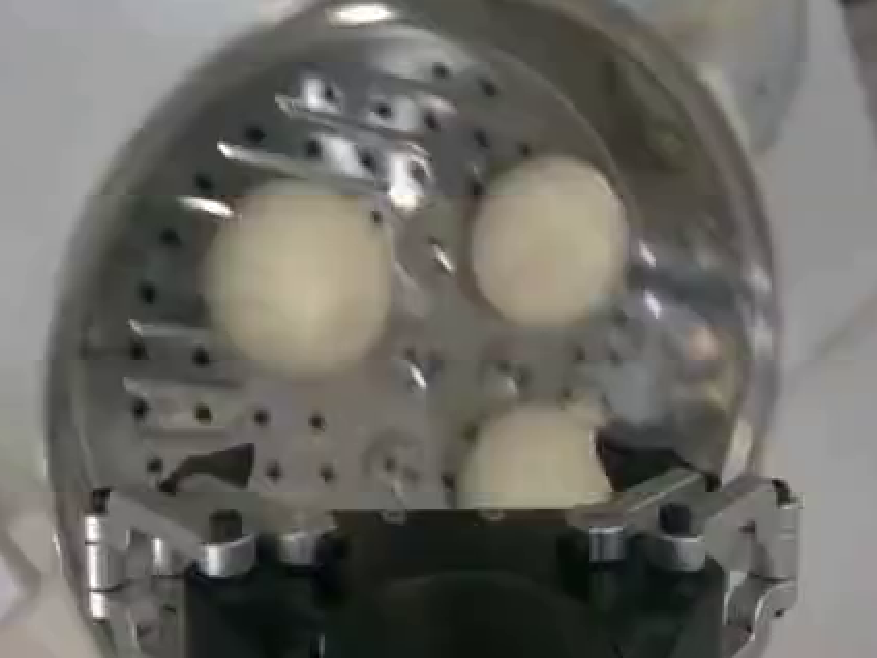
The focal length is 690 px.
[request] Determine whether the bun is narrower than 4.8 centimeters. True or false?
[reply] False.
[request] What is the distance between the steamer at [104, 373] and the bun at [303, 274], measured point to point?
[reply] 9.1 centimeters.
